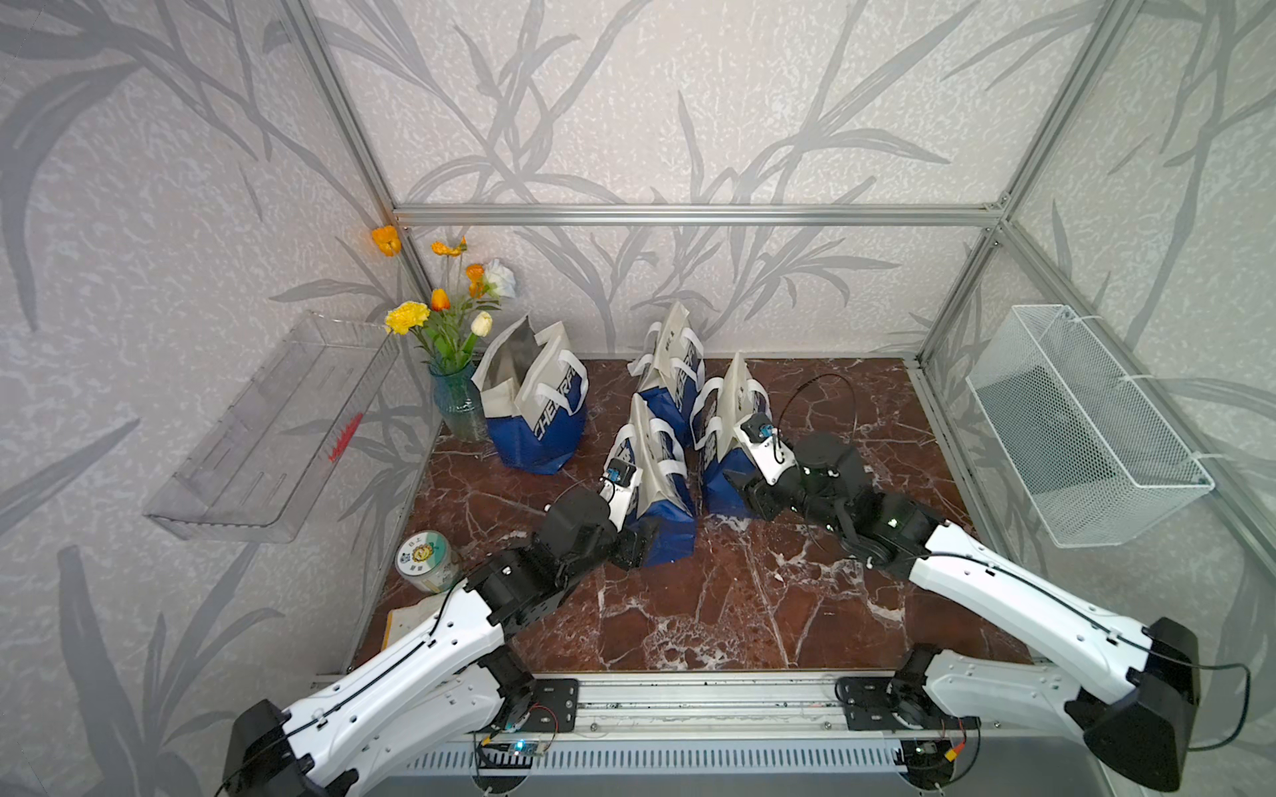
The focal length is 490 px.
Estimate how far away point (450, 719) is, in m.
0.57
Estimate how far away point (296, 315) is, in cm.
74.4
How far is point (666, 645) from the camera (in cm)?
81.2
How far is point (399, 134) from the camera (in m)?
0.86
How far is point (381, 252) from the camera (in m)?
0.94
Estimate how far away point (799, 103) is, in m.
0.84
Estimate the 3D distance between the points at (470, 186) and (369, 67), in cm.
22.1
